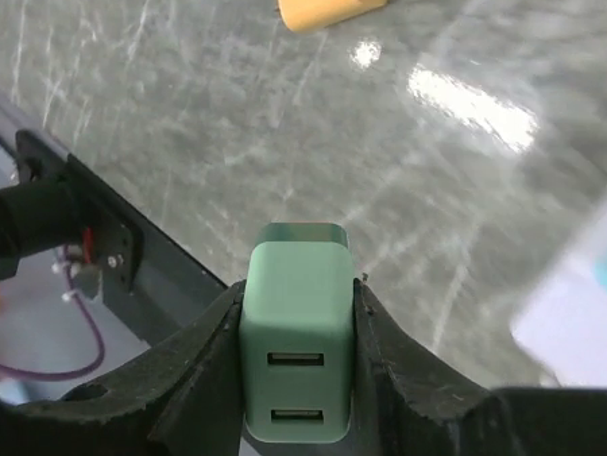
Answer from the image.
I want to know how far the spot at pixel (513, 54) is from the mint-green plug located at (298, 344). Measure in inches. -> Best guess: 6.2 inches.
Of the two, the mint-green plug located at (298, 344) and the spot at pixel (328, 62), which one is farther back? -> The spot at pixel (328, 62), by depth.
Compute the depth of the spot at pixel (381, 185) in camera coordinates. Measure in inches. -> Depth: 10.6 inches.
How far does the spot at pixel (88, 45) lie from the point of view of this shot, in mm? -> 411 millimetres, roughly.
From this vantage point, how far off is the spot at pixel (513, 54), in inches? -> The spot at pixel (513, 54) sits about 8.2 inches away.
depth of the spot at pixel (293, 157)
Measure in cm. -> The camera is 30.4 centimetres from the spot at pixel (293, 157).
